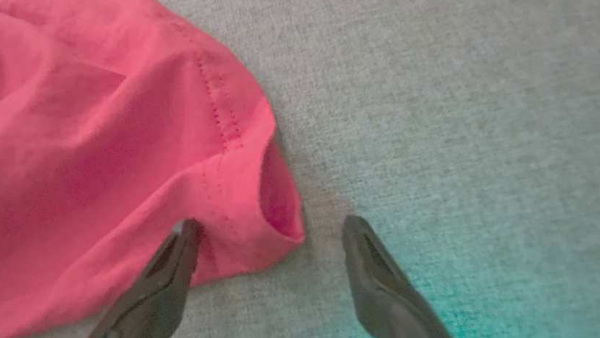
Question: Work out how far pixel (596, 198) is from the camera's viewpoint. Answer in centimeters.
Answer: Approximately 9.7 centimeters.

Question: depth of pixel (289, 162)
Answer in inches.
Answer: Approximately 4.5 inches.

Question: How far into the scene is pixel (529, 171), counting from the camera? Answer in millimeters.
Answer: Approximately 102 millimeters.

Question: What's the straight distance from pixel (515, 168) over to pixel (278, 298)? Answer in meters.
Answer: Approximately 0.074 meters.

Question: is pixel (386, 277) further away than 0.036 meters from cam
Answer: Yep.

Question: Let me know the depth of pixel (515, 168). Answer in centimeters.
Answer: Approximately 10.3 centimeters.

